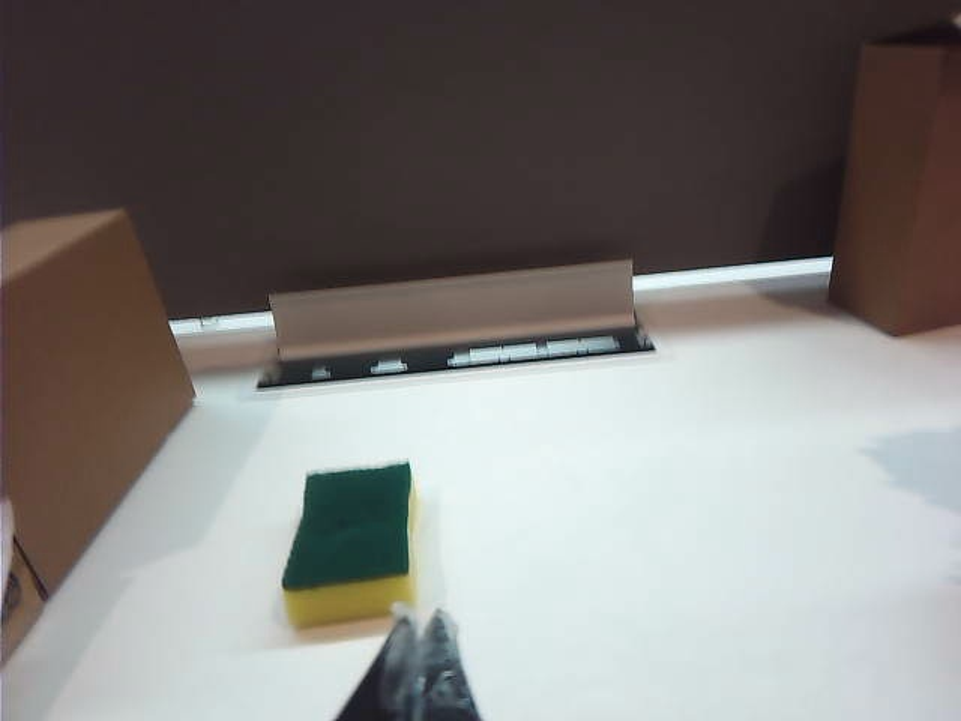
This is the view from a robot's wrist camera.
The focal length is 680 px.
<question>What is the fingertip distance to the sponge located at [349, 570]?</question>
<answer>299 millimeters</answer>
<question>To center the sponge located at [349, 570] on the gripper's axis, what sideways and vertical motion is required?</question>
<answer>72 millimeters left, 214 millimeters down</answer>
